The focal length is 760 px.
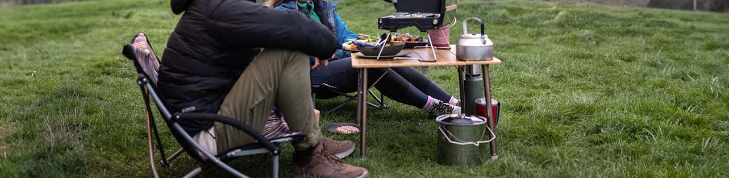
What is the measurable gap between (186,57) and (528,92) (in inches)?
168

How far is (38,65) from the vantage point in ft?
32.1

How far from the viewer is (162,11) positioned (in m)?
17.0

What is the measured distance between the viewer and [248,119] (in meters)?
4.05

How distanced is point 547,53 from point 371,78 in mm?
5012

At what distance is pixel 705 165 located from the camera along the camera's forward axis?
505 centimetres

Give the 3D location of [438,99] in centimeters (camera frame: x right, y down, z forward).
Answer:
(58, 8, 604)

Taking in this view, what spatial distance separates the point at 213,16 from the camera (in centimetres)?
384

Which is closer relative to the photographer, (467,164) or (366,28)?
(467,164)

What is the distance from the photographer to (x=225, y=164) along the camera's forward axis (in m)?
3.97

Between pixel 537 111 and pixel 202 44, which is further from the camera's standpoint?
pixel 537 111

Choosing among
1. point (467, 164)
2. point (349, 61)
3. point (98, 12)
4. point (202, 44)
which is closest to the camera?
point (202, 44)

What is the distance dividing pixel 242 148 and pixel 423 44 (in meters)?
1.88

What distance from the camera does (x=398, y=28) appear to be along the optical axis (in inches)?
201

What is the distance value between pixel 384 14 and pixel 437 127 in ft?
34.7

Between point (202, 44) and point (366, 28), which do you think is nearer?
point (202, 44)

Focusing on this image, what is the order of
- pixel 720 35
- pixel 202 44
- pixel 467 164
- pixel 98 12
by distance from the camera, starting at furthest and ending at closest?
pixel 98 12 → pixel 720 35 → pixel 467 164 → pixel 202 44

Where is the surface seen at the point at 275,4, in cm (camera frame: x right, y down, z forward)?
(-69, -65, 586)

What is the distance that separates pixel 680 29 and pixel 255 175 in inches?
393

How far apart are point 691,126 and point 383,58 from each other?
2779mm

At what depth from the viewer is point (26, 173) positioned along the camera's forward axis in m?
4.11

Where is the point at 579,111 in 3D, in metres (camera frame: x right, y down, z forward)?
(1.74, 0.18, 6.38)

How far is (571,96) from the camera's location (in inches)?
276
